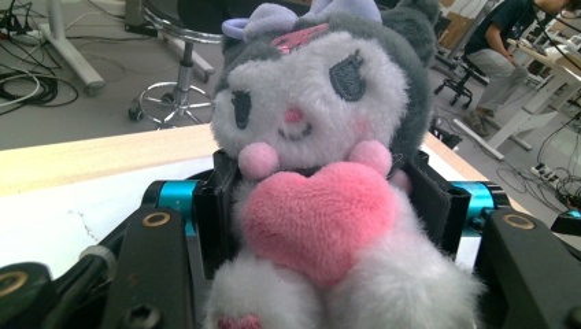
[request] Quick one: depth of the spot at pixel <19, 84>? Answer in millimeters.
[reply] 1154mm
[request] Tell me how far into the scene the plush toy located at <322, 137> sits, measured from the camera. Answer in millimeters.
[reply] 87mm
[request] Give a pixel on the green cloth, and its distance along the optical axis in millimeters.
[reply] green cloth not visible
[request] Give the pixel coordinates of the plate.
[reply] no plate visible
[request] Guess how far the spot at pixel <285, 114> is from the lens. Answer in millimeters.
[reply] 88mm
